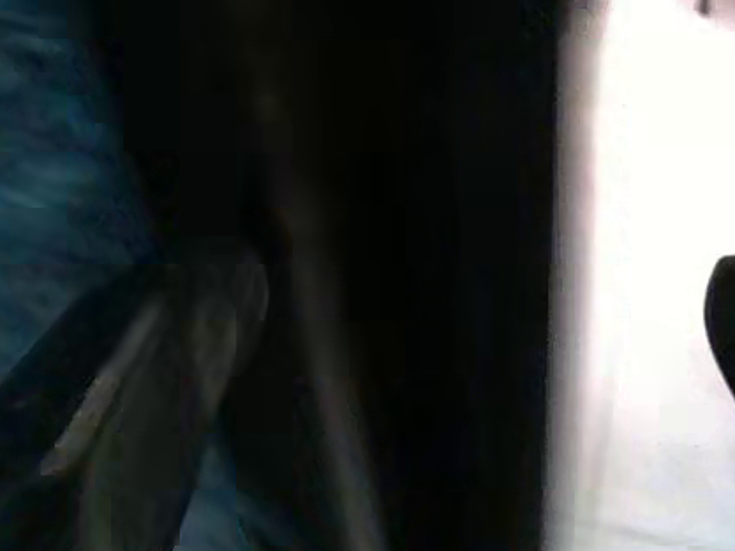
Question: Measure how far pixel 103,352 and pixel 136,456 are from each other. Measure in inches.
Answer: about 0.4 inches

Question: In the actual world, pixel 92,175 is how far from pixel 214,275? Measure in inches.
Answer: about 1.0 inches

Question: From the camera, how far is pixel 231,330? Measure in inches.
Answer: about 3.6 inches

Question: What is the direct line distance between pixel 171,527 and pixel 231,330? Measure in inches.
Answer: about 0.9 inches

Question: Camera distance of pixel 90,261? Measure in inches.
Answer: about 4.2 inches

Question: Tell me the distance from the viewpoint to pixel 92,175. Measure in inches.
Answer: about 3.9 inches

Question: Checking: how far is pixel 214,275 from my camera right now? Measure in inches.
Answer: about 3.4 inches

Question: From this vantage point, how far off is pixel 171,527? Measure in inches.
Answer: about 3.1 inches

